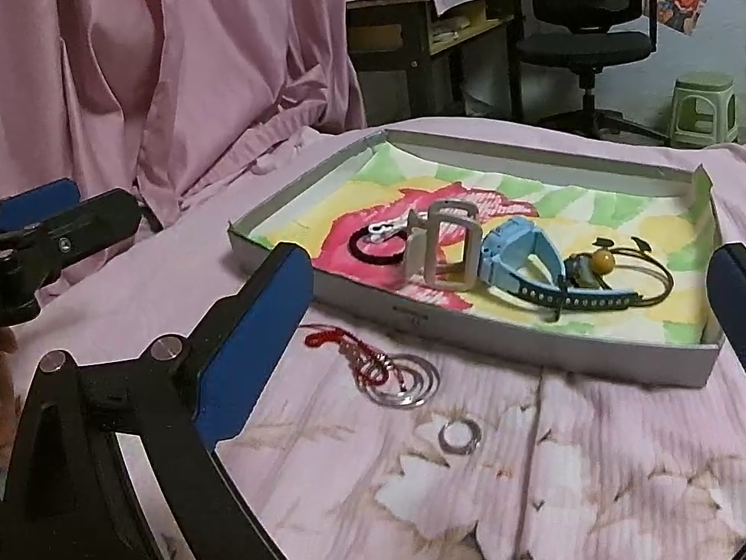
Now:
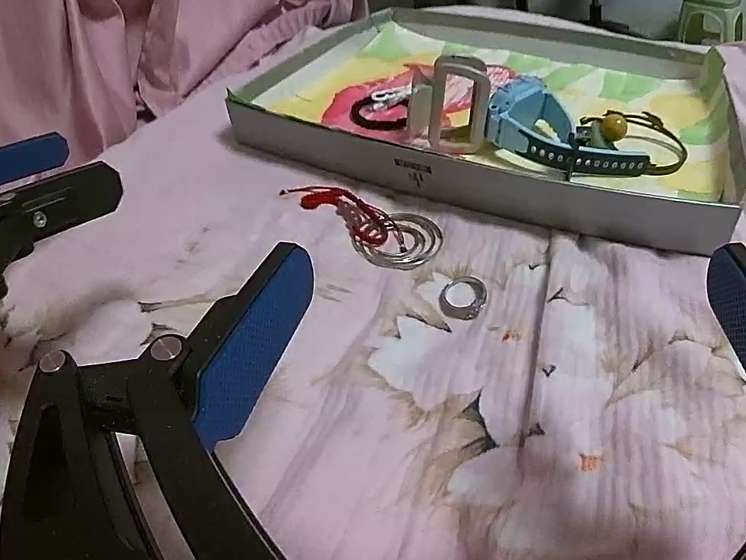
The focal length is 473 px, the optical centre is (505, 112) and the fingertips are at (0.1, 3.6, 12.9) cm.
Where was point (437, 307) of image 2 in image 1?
[436, 444]
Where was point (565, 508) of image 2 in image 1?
out of view
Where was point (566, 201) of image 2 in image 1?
[555, 346]
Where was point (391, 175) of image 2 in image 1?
[389, 316]
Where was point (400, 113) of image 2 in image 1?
[396, 246]
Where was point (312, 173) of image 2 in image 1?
[314, 308]
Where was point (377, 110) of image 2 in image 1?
[374, 242]
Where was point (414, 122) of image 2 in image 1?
[410, 263]
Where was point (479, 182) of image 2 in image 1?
[473, 328]
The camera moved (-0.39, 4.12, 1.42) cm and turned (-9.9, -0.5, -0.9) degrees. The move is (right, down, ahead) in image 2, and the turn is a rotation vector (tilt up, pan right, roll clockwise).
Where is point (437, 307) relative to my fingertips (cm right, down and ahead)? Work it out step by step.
Same point in image 1: (436, 444)
Lens distortion: too large to triangulate
Depth ≈ 20.2 cm
Right of the camera ≈ -3.1 cm
Down from the camera ≈ 8.9 cm
From the fingertips = (right, down, depth) - fingertips = (-3.1, 8.9, 20.2) - (0.1, 3.6, 12.9) = (-3.2, 5.3, 7.3) cm
Would closing now pinch that exact spot? no
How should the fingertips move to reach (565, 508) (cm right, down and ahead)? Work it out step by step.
Same point in image 1: out of view, so can't triangulate
Depth ≈ 11.0 cm
Right of the camera ≈ 1.9 cm
Down from the camera ≈ 12.6 cm
From the fingertips = (right, down, depth) - fingertips = (1.9, 12.6, 11.0) - (0.1, 3.6, 12.9) = (1.8, 9.0, -1.9) cm
Would closing now pinch that exact spot? no
